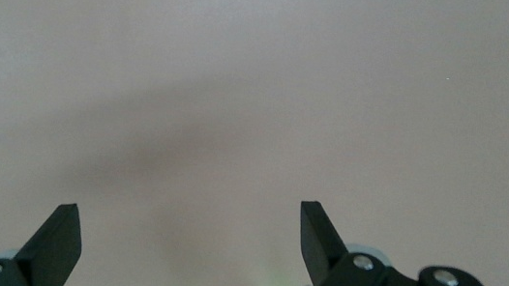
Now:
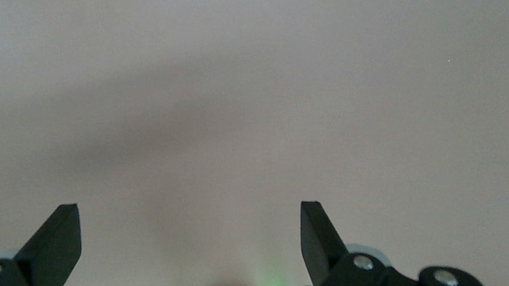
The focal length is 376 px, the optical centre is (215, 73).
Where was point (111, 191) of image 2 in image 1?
[121, 204]
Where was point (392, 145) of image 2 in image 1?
[393, 159]
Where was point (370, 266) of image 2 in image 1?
on the gripper
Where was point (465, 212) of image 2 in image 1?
[466, 226]
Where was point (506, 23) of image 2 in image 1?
[499, 43]
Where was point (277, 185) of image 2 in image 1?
[282, 199]
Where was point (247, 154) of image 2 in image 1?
[253, 167]
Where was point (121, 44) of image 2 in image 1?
[134, 61]
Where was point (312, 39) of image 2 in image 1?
[315, 57]
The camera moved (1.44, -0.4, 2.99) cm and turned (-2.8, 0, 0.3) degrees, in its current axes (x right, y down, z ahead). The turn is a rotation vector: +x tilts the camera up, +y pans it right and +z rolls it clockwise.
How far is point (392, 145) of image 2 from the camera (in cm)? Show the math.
Match in image 1: (393, 159)
Lens distortion: small
Without the rotation = (393, 159) rotated by (2.8, 0, -0.3) degrees = (392, 139)
Parallax in y = 139 − 145 = -6 px, too small to triangulate
Depth ≈ 65.0 cm
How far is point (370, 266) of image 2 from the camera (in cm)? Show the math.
Match in image 1: it moves with the camera, so can't triangulate
Depth ≈ 10.1 cm
